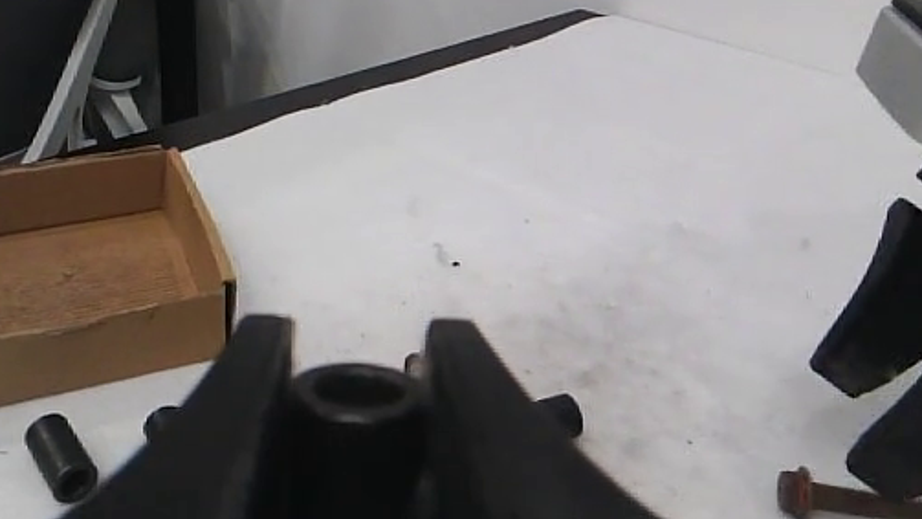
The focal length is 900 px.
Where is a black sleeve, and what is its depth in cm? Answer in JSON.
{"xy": [354, 459], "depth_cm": 10.1}
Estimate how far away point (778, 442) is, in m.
0.39
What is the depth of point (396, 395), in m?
0.11
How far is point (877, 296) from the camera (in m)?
0.33
